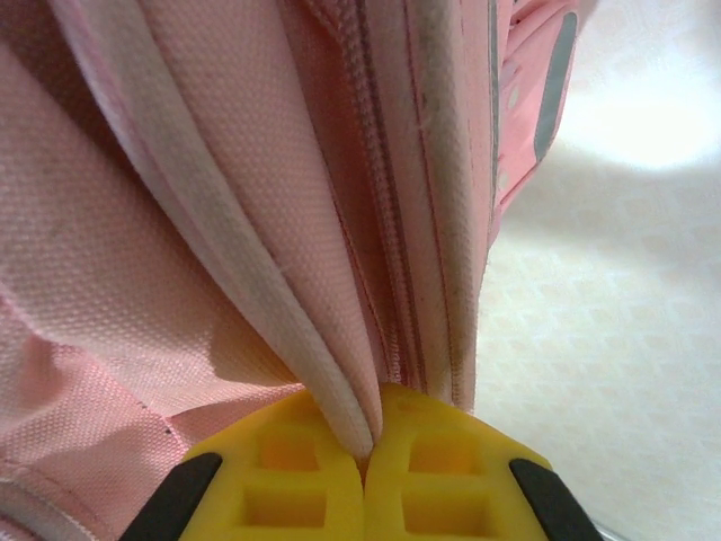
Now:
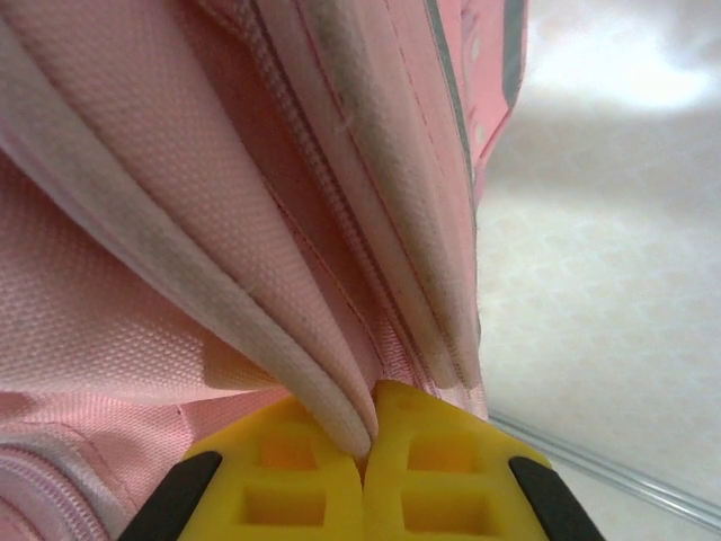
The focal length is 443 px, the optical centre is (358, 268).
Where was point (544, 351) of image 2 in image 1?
[519, 392]
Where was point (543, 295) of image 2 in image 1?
[527, 340]
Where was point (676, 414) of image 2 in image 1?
[638, 469]
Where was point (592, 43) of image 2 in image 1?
[614, 109]
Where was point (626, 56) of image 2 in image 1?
[646, 127]
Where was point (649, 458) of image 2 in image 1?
[605, 507]
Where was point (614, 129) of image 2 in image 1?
[623, 193]
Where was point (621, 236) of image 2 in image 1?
[612, 294]
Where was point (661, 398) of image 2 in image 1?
[626, 453]
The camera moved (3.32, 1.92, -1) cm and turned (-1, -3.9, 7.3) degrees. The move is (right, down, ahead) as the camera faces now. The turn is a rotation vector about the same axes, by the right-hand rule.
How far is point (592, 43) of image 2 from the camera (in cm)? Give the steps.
Match in image 1: (614, 109)
Lens distortion: small
Without the rotation = (614, 109) rotated by (1, 3.9, -7.3) degrees = (634, 58)
Disparity in x = 634 − 592 = 42 px
Pixels from centre = 634 − 358 = 276 px
Depth = (focal length × move right − pixels from centre × move ahead) / disparity = (443 × 3.32 − 276 × (-1)) / 42 = (1470.76 − (-276)) / 42 = 1746.76 / 42 = 41.6 cm
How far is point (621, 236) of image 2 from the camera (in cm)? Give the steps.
Match in image 1: (612, 294)
Lens distortion: small
Without the rotation = (612, 294) rotated by (1, 3.9, -7.3) degrees = (654, 251)
Disparity in x = 654 − 621 = 33 px
Pixels from centre = 654 − 358 = 296 px
Depth = (focal length × move right − pixels from centre × move ahead) / disparity = (443 × 3.32 − 296 × (-1)) / 33 = (1470.76 − (-296)) / 33 = 1766.76 / 33 = 53.5 cm
